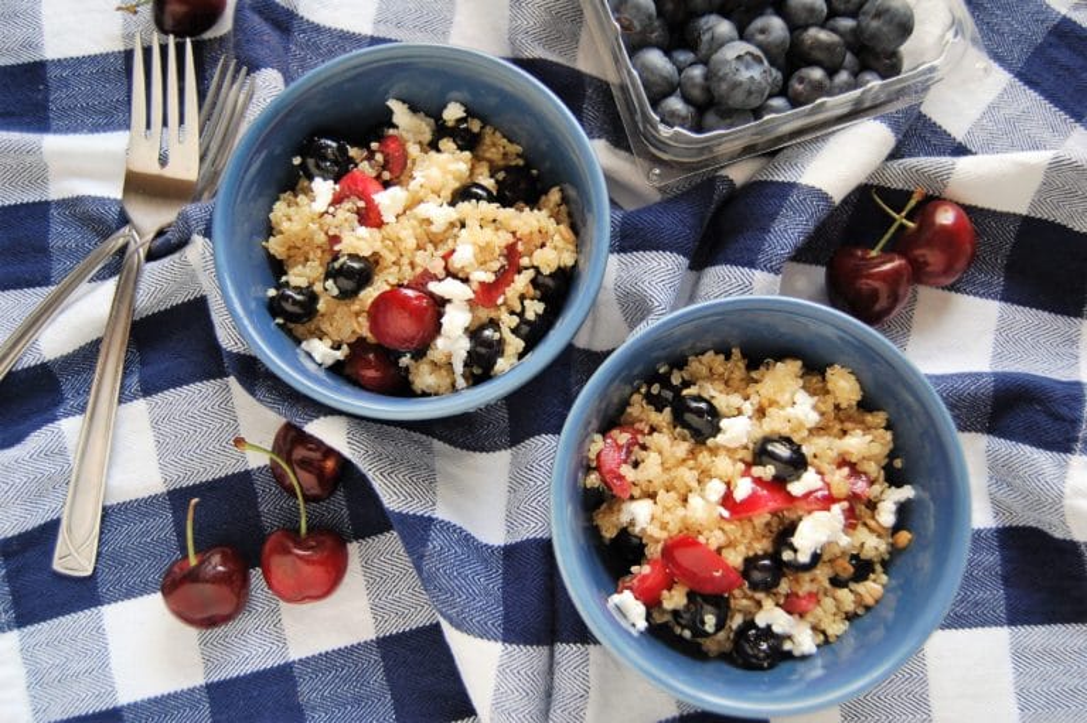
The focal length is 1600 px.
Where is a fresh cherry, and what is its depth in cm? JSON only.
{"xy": [299, 551], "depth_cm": 51.2}
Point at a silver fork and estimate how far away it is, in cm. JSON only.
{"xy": [146, 221], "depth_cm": 53.8}
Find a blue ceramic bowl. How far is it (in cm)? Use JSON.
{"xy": [360, 112], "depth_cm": 51.2}
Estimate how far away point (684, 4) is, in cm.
52.7
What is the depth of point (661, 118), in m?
0.521
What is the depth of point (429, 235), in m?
0.490
